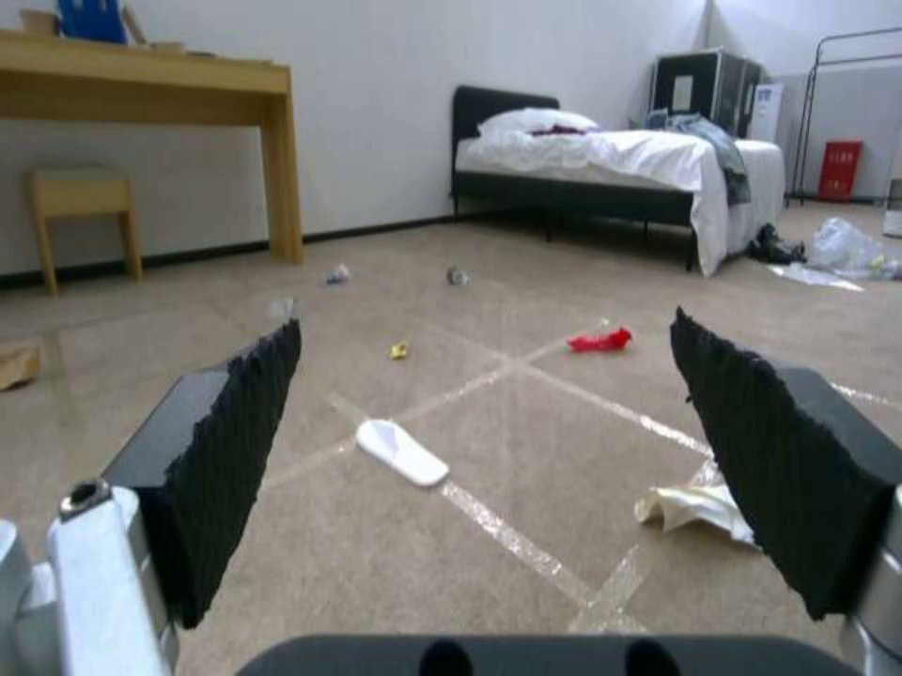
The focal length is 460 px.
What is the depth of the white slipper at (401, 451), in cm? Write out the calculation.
True size: about 8.3 cm
Endpoints: (391, 467), (411, 437)
Apparent size = sqrt((411 - 391)^2 + (467 - 437)^2) = 36 px
Distance = focal length * true size / apparent size = 460 * 8.3 / 36 = 106.1 cm
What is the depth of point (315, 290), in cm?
216.3
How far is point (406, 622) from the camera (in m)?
0.689
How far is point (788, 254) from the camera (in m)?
2.782
